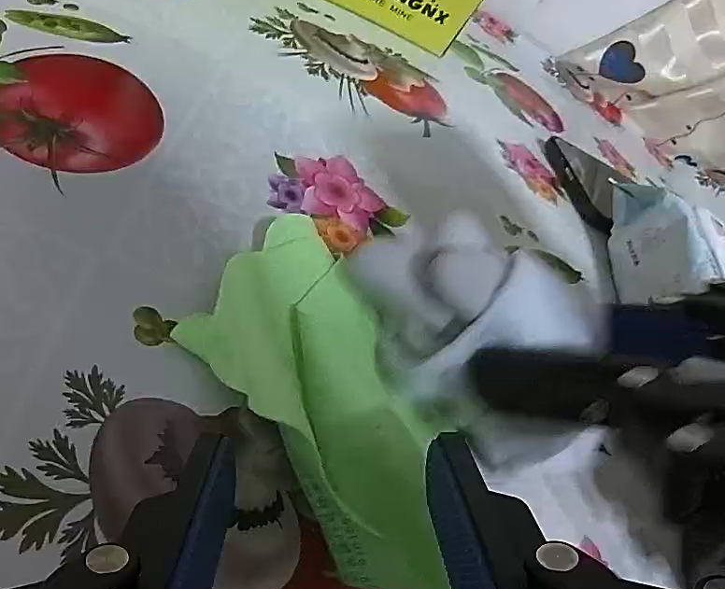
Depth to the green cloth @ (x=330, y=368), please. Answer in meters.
Maybe 0.141 m.
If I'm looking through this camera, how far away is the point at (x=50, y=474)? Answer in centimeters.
Roughly 11.1 cm.
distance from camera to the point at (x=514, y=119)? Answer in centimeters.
About 37.5 cm from the camera.
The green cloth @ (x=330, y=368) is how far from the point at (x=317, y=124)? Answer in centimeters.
~13.6 cm
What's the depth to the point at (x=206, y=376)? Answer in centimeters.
Depth: 14.6 cm.
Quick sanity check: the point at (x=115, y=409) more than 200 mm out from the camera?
No.
